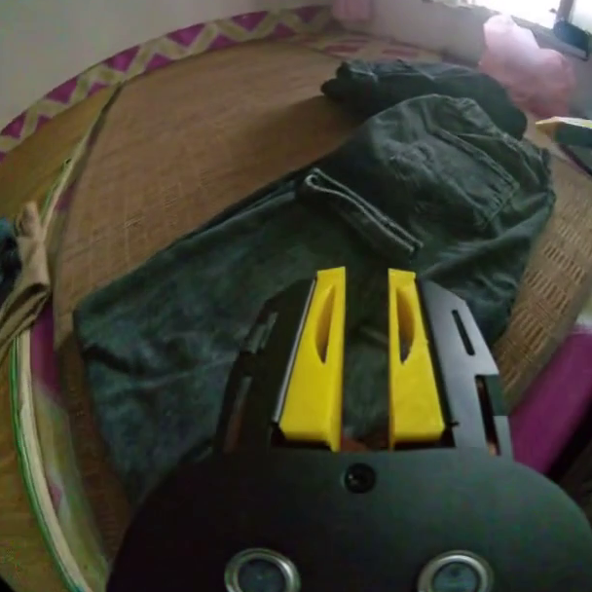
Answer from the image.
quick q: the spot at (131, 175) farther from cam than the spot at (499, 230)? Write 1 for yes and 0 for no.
1
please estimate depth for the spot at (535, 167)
262 mm
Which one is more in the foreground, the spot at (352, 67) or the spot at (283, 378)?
the spot at (283, 378)
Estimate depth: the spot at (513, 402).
167 mm
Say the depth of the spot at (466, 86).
335 mm
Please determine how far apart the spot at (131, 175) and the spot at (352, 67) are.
448 mm
